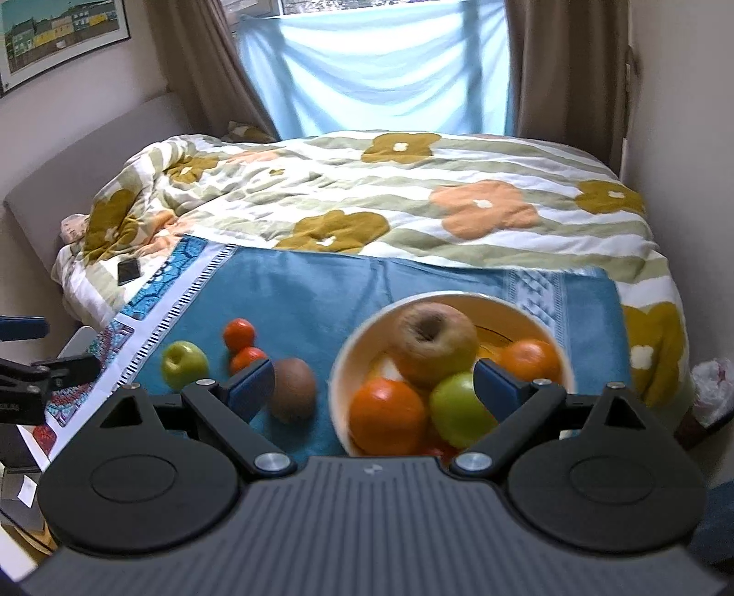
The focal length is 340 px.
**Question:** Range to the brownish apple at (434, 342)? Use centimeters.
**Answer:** 25.8

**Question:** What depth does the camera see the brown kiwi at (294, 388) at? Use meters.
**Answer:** 0.276

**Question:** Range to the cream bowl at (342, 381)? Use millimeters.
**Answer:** 279

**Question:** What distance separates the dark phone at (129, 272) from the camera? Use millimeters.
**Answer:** 863

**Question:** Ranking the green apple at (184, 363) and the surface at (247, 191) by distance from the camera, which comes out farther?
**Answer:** surface at (247, 191)

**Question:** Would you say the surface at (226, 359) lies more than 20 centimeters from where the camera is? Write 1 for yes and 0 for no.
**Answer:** 1

